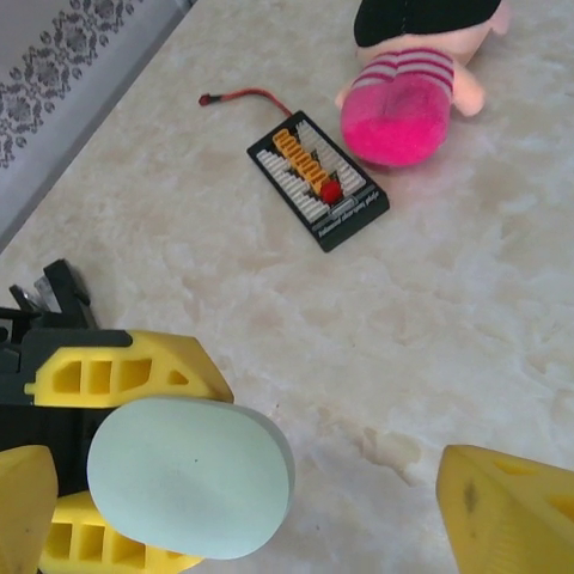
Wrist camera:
Q: If one arm comes in from the left edge of the photo and another from the right, which arm is nearer to the charging case located at (190, 478), right or left? Format: JSON
A: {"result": "left"}
Q: Where, right or left, would the charging case located at (190, 478) be in a left-right mirrored copy of the picture? Format: JSON
A: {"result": "right"}
